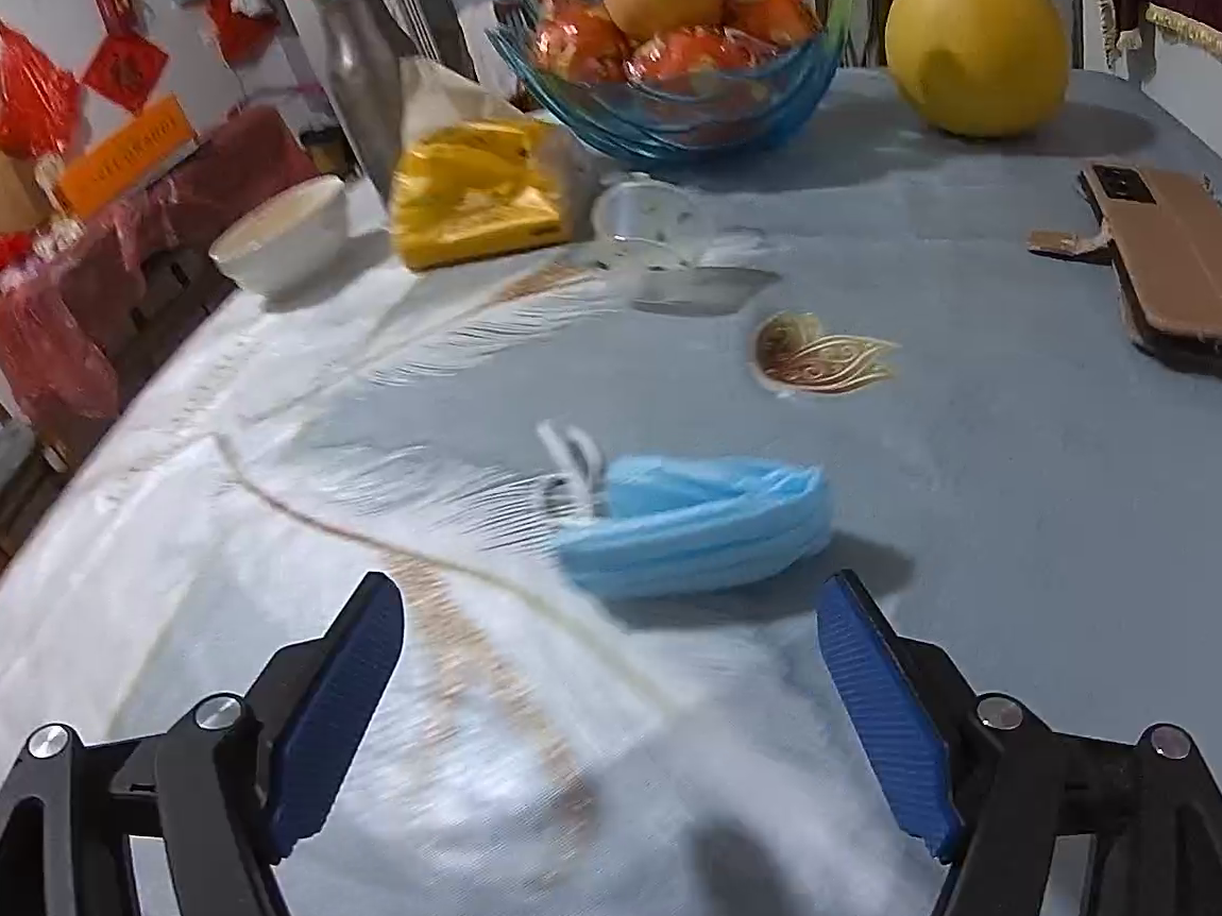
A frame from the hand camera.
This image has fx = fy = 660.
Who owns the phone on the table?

I can't tell from the photo.

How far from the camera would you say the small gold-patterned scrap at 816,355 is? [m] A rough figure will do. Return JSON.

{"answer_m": 0.23}

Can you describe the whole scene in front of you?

A blue face mask lies on a table with a grey and white feather-patterned cover, between the two blue-padded jaws of my gripper. Further back are a yellow packet, a white bowl, a clear cup-like container, a blue glass bowl of wrapped fruit, a big round yellow fruit and a phone in a tan case. Red decorations and a surface draped in reddish cloth are visible at the left.

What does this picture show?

It shows a gripper with its jaws open facing a folded blue face mask on a covered table, with fruit, a bowl, a packet and a phone around it.

